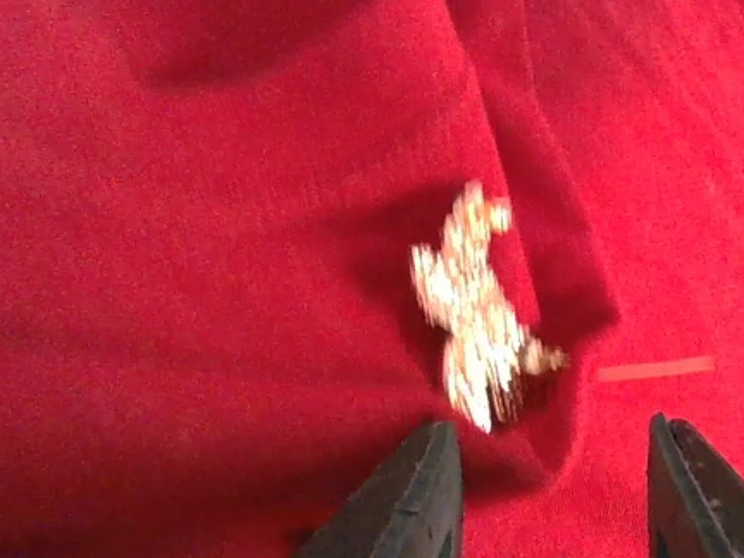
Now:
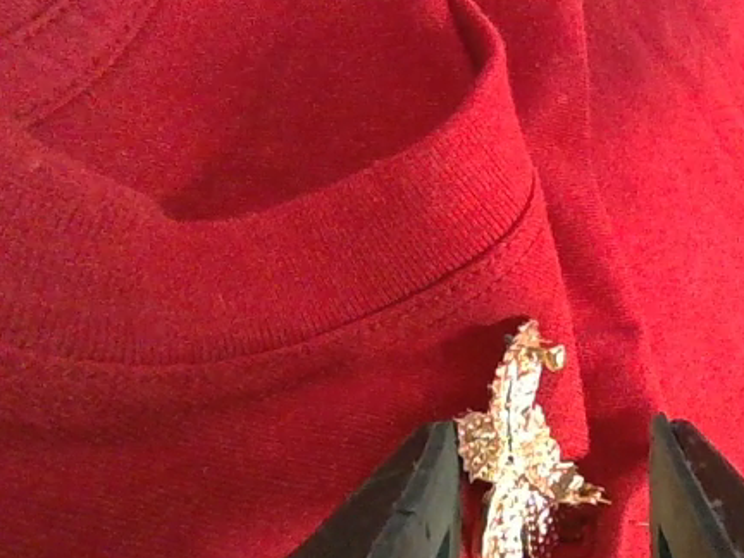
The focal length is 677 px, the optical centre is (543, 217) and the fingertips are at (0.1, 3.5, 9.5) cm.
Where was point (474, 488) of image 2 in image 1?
[433, 337]
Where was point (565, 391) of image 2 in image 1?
[514, 256]
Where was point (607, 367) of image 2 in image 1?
[557, 250]
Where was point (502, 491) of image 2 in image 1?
[461, 344]
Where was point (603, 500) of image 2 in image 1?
[562, 364]
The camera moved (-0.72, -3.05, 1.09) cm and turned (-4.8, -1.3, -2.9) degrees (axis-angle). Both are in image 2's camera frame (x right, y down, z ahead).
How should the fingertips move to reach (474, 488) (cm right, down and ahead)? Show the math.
In image 1: (433, 337)
Lens distortion: small
With the camera's turn undone = (433, 337) rotated by (4.8, 1.3, 2.9) degrees = (445, 274)
Parallax in y = 274 - 488 = -214 px
Pixels from centre = 274 - 217 = 57 px
Depth = (focal length × move down - pixels from centre × move ahead) / parallax = (677 × (-3.05) - 57 × 1.09) / (-214) = (-2064.85 - 62.13) / (-214) = -2126.98 / (-214) = 9.9 cm
Right of the camera = (x - centre x) × depth / focal length = (474 - 543) × 9.9 / 677 = -1.0 cm
Down from the camera = (y - centre y) × depth / focal length = (488 - 217) × 9.9 / 677 = 4.0 cm
Offset = (right, down, depth) - fingertips = (-1.0, 4.0, 9.9) - (0.1, 3.5, 9.5) = (-1.1, 0.5, 0.4) cm
Between the fingers? yes
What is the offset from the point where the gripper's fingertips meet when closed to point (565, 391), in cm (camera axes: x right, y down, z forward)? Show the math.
In image 1: (514, 256)
Lens distortion: small
With the camera's turn undone = (514, 256) rotated by (4.8, 1.3, 2.9) degrees = (529, 198)
Parallax in y = 198 - 391 = -193 px
Pixels from centre = 198 - 217 = -19 px
Depth = (focal length × move down - pixels from centre × move ahead) / parallax = (677 × (-3.05) - (-19) × 1.09) / (-193) = (-2064.85 - (-20.71)) / (-193) = -2044.14 / (-193) = 10.6 cm
Right of the camera = (x - centre x) × depth / focal length = (565 - 543) × 10.6 / 677 = 0.3 cm
Down from the camera = (y - centre y) × depth / focal length = (391 - 217) × 10.6 / 677 = 2.7 cm
Offset = (right, down, depth) - fingertips = (0.3, 2.7, 10.6) - (0.1, 3.5, 9.5) = (0.2, -0.8, 1.1) cm
Between the fingers? maybe
